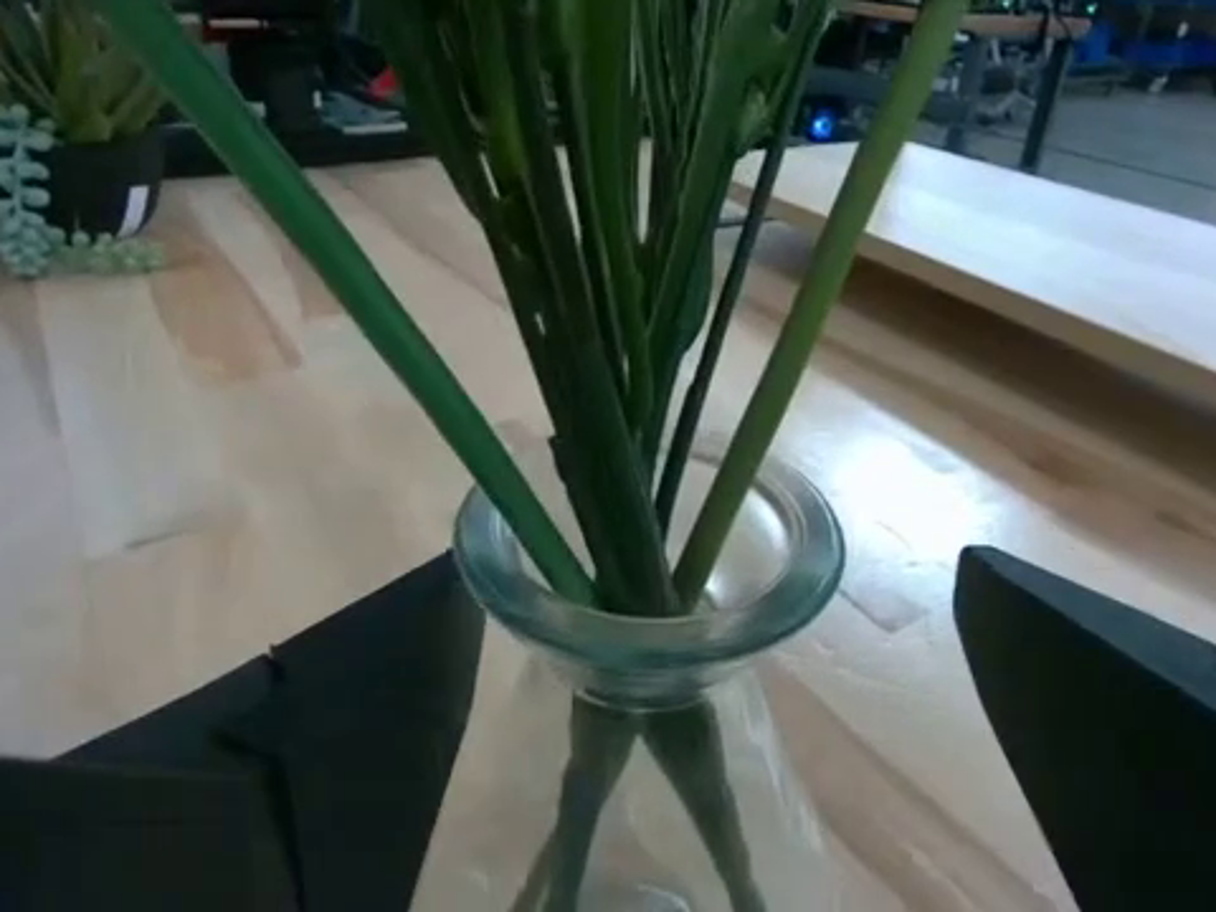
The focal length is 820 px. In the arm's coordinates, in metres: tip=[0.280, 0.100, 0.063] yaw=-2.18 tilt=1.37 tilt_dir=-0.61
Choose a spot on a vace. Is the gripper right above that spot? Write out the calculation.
Vace: pixel (649, 583)
Spot straight below the gripper: (743, 588)
Gap right in the picture ≈ -0.012 m
Gap up in the picture ≈ -0.014 m
Picture right, in the arm's axes = (cos(yaw), sin(yaw)) = (cos(-2.18), sin(-2.18)) = (-0.572, -0.820)
Picture up, in the arm's axes = (-sin(yaw), cos(yaw)) = (0.820, -0.572)
Move = gap right × picture right + gap up × picture up = -0.012 × (-0.572, -0.820) + (-0.014) × (0.820, -0.572) = (-0.005, 0.018) m
New position = tip + move = (0.280, 0.100) + (-0.005, 0.018) = (0.275, 0.118) m
Length of the move = √((-0.005)² + 0.018²) = 0.019 m
Lined up (within 0.02 m)? 0.019 < 0.02, so yes
